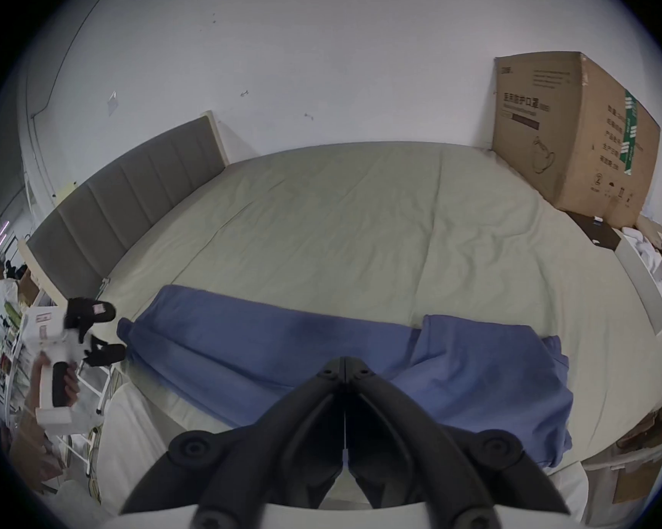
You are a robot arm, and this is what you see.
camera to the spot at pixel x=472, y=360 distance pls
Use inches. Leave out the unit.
7.5

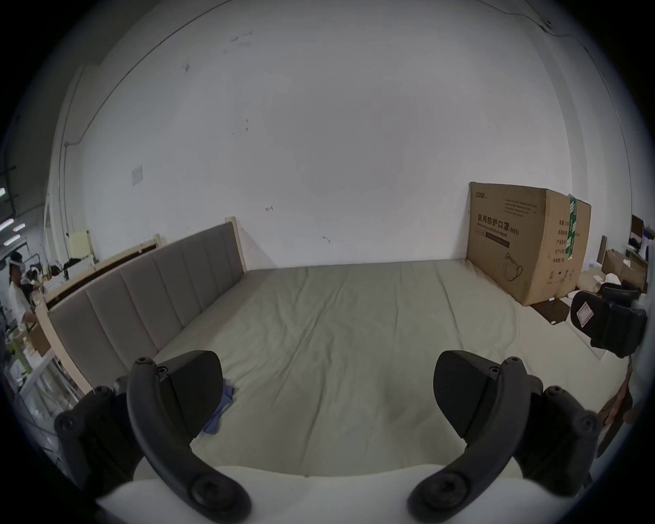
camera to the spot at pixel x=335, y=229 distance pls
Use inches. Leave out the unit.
45.0

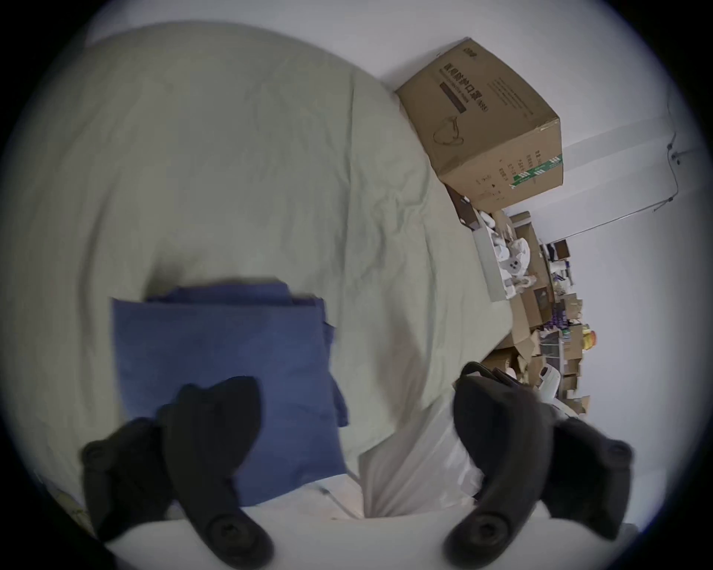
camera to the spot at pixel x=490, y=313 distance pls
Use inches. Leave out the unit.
25.2

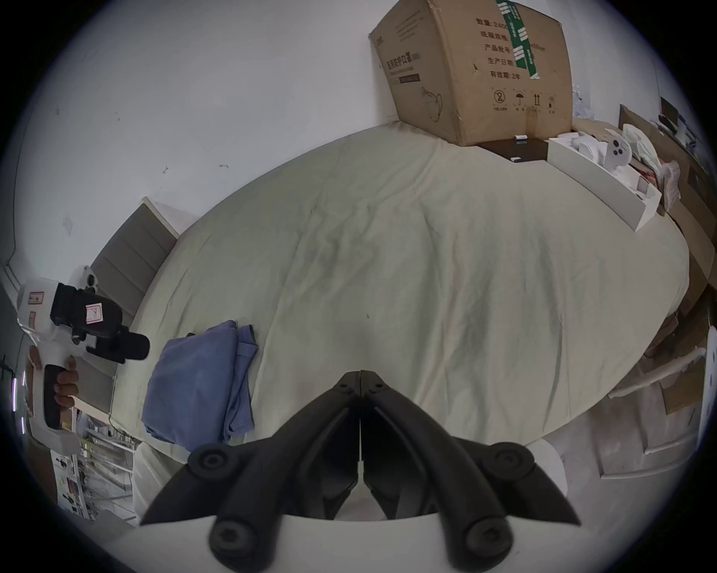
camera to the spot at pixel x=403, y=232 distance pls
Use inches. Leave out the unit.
11.9

